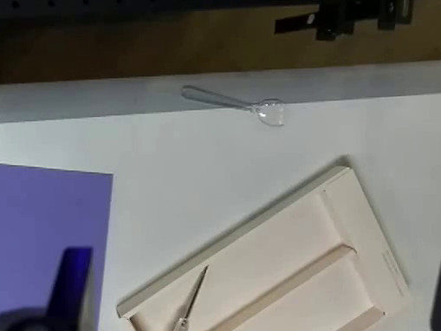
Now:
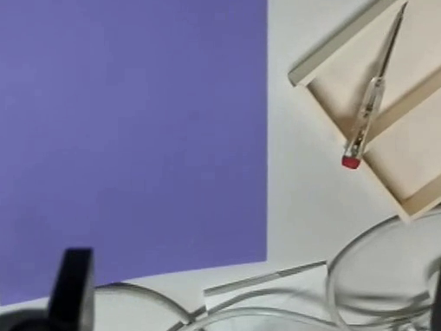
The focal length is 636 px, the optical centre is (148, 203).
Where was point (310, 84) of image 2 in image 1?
[132, 317]
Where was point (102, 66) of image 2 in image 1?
out of view
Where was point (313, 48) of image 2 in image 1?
[136, 290]
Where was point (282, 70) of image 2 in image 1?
[112, 304]
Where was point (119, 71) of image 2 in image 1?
out of view
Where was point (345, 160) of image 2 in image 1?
out of view
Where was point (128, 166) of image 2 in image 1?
out of view
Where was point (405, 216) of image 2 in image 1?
out of view
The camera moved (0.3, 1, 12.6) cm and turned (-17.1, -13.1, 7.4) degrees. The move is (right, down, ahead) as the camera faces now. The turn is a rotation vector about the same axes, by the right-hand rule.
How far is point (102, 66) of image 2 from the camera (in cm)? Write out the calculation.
Same point in image 1: out of view, so can't triangulate
Depth ≈ 51.7 cm
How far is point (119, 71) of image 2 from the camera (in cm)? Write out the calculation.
Same point in image 1: out of view, so can't triangulate
Depth ≈ 52.1 cm
